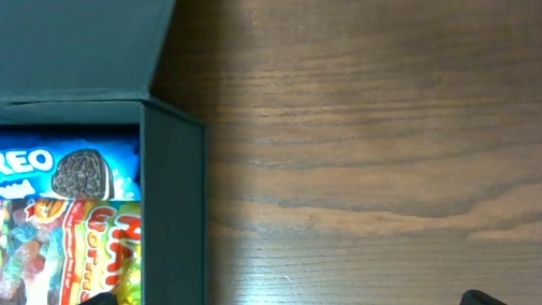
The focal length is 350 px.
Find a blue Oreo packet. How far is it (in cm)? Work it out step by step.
Location: (6, 161)
Edge pixels: (42, 127), (42, 197)
Size in the image = 197 - 127 = 70 px
Real size ≈ 4.5 cm
Depth = focal length × real size / size in the image = 350 × 4.5 / 70 = 22.5 cm
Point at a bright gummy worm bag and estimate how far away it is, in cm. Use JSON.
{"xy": [41, 252], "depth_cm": 23.6}
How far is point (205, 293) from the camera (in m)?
0.244
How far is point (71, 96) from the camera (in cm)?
16.8
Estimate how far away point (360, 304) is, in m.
0.236
